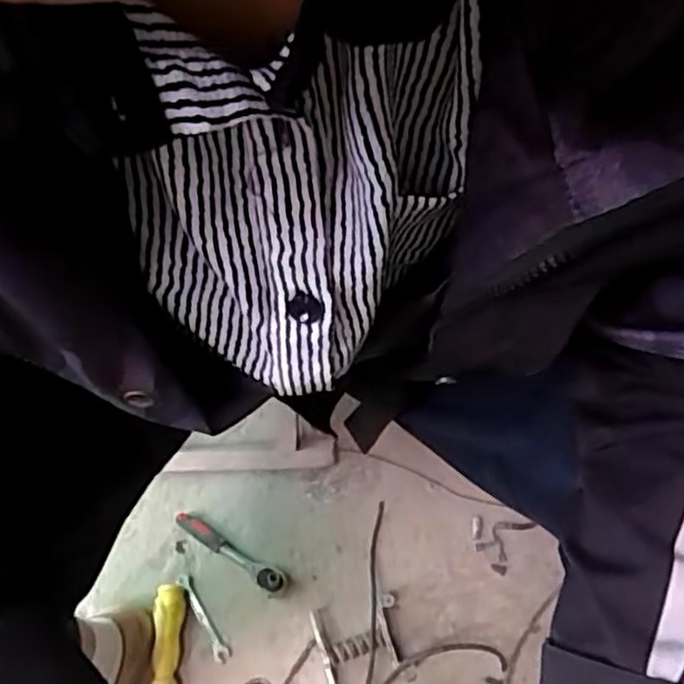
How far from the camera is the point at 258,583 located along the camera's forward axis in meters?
0.759

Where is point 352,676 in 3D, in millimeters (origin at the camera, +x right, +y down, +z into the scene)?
(11, 343, 706)

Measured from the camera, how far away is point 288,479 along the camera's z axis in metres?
0.826

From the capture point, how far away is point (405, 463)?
2.708 feet

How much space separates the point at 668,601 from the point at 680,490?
0.152ft

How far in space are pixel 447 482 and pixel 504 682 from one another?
220mm

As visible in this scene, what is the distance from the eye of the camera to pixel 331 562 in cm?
77.7

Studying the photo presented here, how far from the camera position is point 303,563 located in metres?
0.778

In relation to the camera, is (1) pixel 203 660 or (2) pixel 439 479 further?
(2) pixel 439 479

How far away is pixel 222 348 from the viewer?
0.949ft

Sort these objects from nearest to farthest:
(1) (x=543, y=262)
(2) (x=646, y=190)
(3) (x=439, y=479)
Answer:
(2) (x=646, y=190)
(1) (x=543, y=262)
(3) (x=439, y=479)

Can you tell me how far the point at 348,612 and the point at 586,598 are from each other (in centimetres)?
49.7

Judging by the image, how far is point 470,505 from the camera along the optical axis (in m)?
0.795

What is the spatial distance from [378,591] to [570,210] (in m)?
0.625

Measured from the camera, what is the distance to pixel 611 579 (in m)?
0.284

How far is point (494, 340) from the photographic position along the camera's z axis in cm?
25.9

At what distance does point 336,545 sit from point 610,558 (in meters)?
0.528

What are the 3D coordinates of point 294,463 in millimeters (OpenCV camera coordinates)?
(-56, 142, 819)

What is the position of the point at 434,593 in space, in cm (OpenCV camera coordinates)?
(10.2, 27.7, 75.5)

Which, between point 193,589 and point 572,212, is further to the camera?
point 193,589

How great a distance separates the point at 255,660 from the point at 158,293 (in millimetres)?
581

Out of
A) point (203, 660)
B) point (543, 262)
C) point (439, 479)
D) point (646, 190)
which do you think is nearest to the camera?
point (646, 190)

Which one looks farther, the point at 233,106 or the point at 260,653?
the point at 260,653
